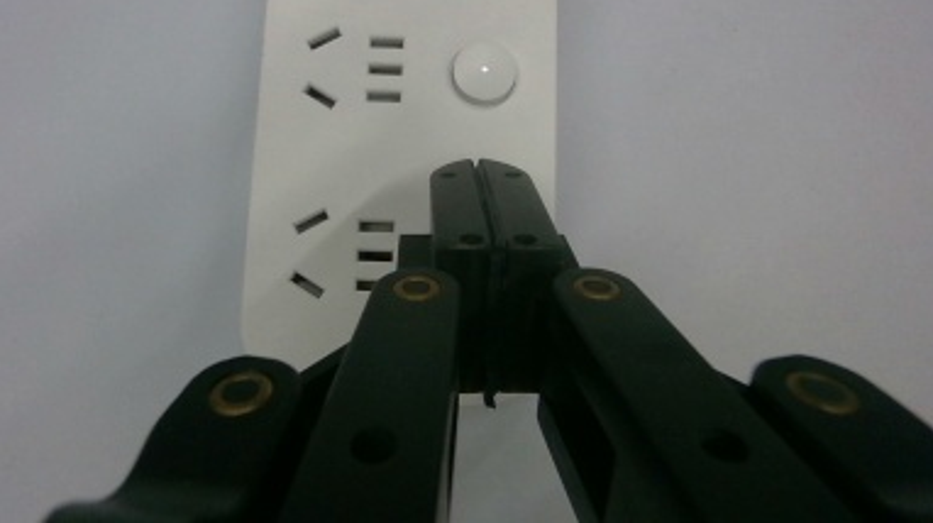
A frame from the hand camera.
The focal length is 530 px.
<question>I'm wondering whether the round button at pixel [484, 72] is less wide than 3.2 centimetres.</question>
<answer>yes</answer>
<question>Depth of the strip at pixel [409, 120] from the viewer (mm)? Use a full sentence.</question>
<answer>The strip at pixel [409, 120] appears at a camera distance of 123 millimetres.</answer>
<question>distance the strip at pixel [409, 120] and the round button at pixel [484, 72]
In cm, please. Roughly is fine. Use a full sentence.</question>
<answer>The strip at pixel [409, 120] and the round button at pixel [484, 72] sit about 2 centimetres from each other.</answer>
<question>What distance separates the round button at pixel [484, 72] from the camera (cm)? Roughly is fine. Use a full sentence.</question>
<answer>The estimated depth of the round button at pixel [484, 72] from the camera is 12 centimetres.</answer>
